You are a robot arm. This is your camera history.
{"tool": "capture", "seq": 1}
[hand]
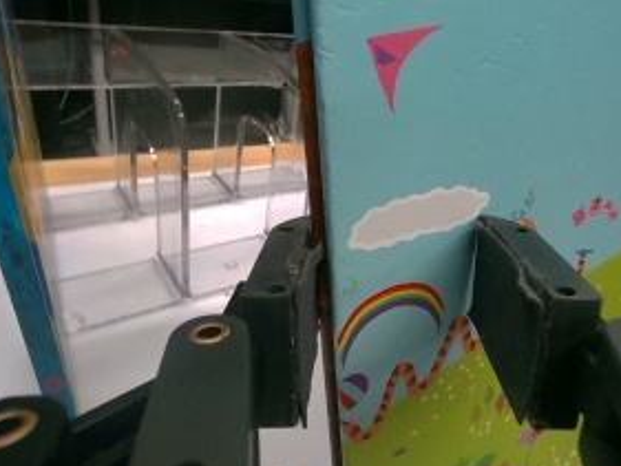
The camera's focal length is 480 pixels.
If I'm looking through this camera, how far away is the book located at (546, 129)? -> Close to 96mm.
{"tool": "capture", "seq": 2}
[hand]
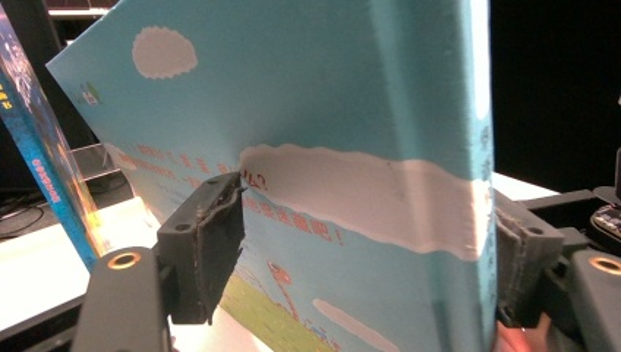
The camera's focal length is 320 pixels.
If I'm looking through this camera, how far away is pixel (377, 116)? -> 71mm or so.
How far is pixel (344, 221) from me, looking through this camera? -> That's 100mm.
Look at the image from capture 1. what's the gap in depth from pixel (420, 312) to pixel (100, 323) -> Close to 214mm.
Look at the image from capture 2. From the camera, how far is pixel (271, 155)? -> 105mm or so.
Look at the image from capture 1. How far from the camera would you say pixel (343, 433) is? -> That's 103mm.
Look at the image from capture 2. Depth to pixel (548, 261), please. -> It's roughly 70mm from the lens.
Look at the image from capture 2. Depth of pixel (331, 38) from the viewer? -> Roughly 68mm.
